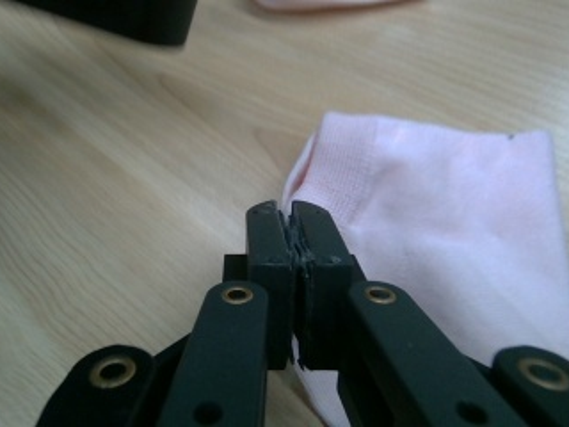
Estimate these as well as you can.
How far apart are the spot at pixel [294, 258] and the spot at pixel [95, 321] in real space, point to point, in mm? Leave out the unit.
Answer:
73
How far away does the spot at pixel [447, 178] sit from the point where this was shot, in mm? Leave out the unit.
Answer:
104
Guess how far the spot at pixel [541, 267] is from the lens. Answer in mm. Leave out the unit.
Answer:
101
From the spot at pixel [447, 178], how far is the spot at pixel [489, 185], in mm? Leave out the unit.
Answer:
11
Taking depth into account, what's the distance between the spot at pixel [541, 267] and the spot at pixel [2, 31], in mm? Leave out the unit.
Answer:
267
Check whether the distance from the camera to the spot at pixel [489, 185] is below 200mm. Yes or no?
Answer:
Yes
